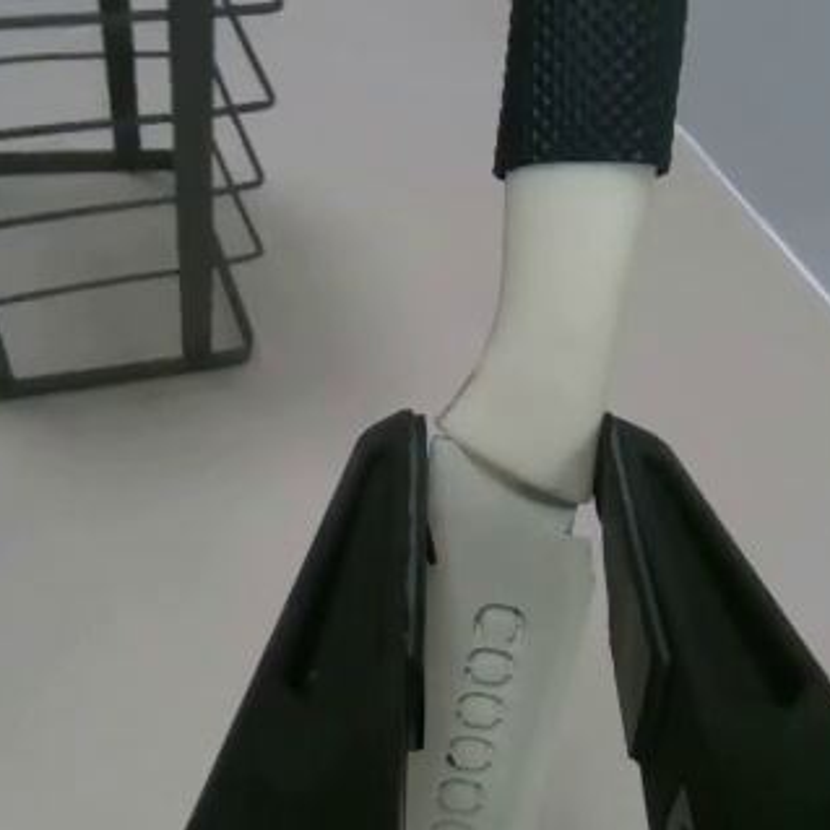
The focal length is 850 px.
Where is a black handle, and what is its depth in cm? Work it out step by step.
Location: (591, 81)
Endpoints: (506, 88), (677, 88)
Span in pixels = 677 − 506 = 171 px
Physical span ≈ 2.2 cm
Distance = focal length × physical span / span in pixels = 850 × 2.2 / 171 = 10.9 cm
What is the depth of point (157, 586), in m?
0.34
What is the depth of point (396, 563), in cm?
9.6
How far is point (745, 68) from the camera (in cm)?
55.3
